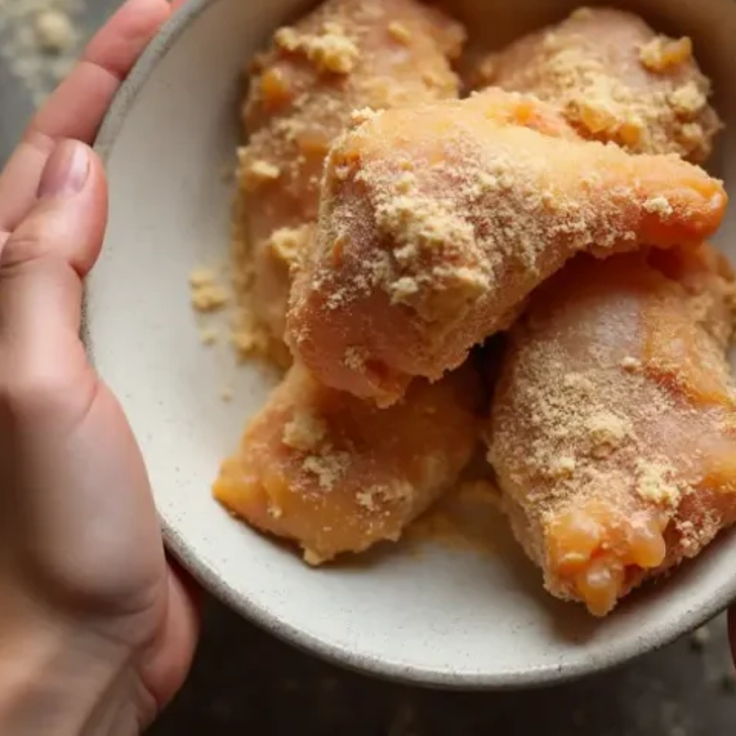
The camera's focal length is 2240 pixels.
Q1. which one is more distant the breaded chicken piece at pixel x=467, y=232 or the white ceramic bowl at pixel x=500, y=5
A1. The white ceramic bowl sits farther back.

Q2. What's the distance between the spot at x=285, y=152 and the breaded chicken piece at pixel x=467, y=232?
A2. Around 7.2 cm.

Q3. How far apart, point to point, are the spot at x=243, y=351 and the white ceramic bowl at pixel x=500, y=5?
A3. ~10.7 cm

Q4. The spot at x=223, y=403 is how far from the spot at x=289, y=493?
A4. The distance is about 3.9 cm.

